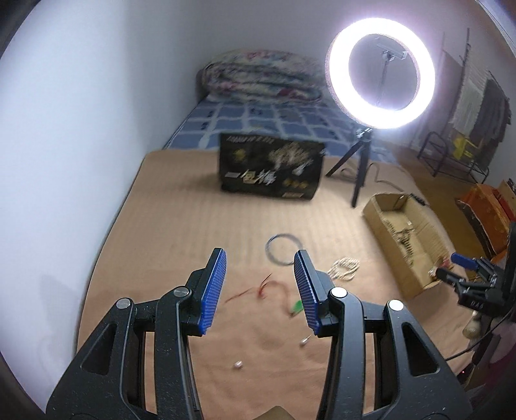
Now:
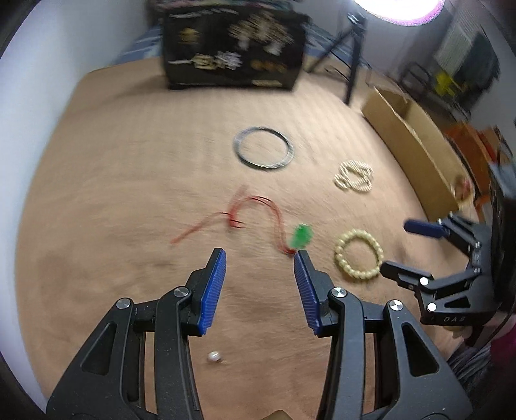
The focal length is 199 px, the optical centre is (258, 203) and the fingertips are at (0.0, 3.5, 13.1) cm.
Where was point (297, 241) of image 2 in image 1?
[296, 309]
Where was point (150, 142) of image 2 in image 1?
[210, 235]
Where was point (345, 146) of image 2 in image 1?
[341, 247]
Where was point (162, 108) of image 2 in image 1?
[218, 208]
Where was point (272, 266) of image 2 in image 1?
[279, 321]
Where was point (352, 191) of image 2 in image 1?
[338, 280]
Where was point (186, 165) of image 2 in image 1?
[234, 256]
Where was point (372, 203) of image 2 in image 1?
[351, 288]
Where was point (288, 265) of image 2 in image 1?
[288, 322]
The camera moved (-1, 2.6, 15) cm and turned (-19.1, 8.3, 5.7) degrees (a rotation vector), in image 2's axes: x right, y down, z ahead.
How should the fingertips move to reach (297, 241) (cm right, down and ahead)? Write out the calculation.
Same point in image 1: (296, 309)
Lens distortion: too large to triangulate
Estimated depth: about 18.9 cm
Right of the camera: about 3.9 cm
Down from the camera: about 3.7 cm
Offset = (right, down, depth) - fingertips = (3.9, 3.7, 18.9) - (0.0, 3.5, 13.1) = (3.9, 0.2, 5.8) cm
Between the fingers? no
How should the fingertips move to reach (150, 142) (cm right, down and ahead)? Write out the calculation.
Same point in image 1: (210, 235)
Lens distortion: too large to triangulate
Estimated depth: about 21.9 cm
Right of the camera: about -13.8 cm
Down from the camera: about -7.8 cm
Offset = (right, down, depth) - fingertips = (-13.8, -7.8, 21.9) - (0.0, 3.5, 13.1) = (-13.8, -11.3, 8.8) cm
Between the fingers? no
